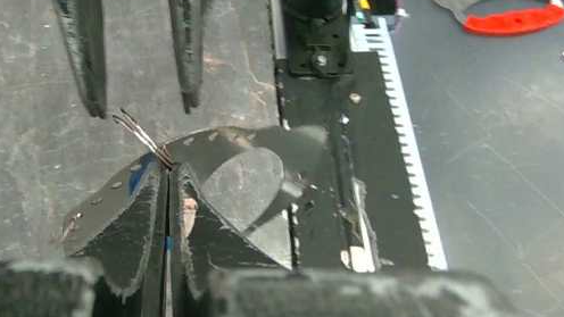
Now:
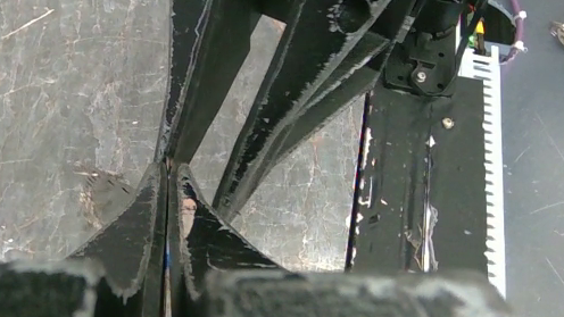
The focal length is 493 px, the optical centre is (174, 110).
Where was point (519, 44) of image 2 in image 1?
[401, 12]
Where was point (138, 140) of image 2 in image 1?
[64, 183]
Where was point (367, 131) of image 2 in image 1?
[285, 122]
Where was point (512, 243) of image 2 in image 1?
[436, 196]
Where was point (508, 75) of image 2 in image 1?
[398, 42]
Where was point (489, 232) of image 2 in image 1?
[414, 191]
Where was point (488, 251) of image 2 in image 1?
[417, 209]
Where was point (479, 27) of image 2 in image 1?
[364, 4]
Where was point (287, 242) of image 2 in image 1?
hidden
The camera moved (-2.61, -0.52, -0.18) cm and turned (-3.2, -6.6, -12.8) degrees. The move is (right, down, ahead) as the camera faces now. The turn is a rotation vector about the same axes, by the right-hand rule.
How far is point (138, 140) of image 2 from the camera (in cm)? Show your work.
Same point in image 1: (64, 183)
Lens distortion: small
Corrected for the turn = (64, 183) rotated by (3.2, 6.6, 12.8) degrees = (112, 135)
Disparity in x = 112 - 138 = -26 px
Pixels from centre = 112 - 174 = -62 px
Depth = (focal length * move right - pixels from centre * move ahead) / disparity = (493 * (-2.61) - (-62) * (-0.18)) / (-26) = (-1286.73 - 11.16) / (-26) = -1297.89 / (-26) = 49.9 cm
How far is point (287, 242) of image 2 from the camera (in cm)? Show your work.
Same point in image 1: hidden, so can't triangulate
Depth ~ 44.2 cm
